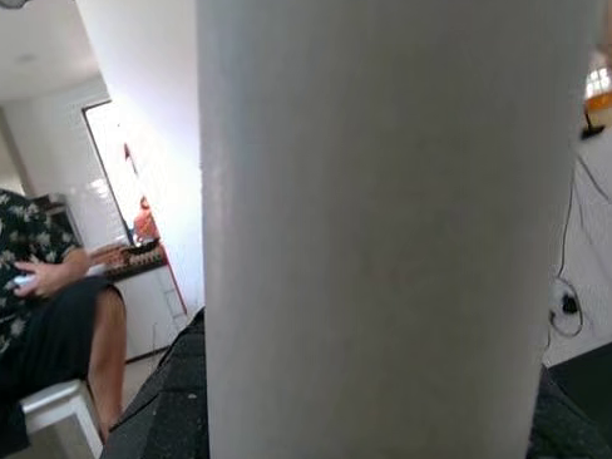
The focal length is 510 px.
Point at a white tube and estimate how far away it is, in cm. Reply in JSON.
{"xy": [391, 104], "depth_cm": 4.9}
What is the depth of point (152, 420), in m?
0.065
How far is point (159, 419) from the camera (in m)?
0.066
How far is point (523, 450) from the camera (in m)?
0.060
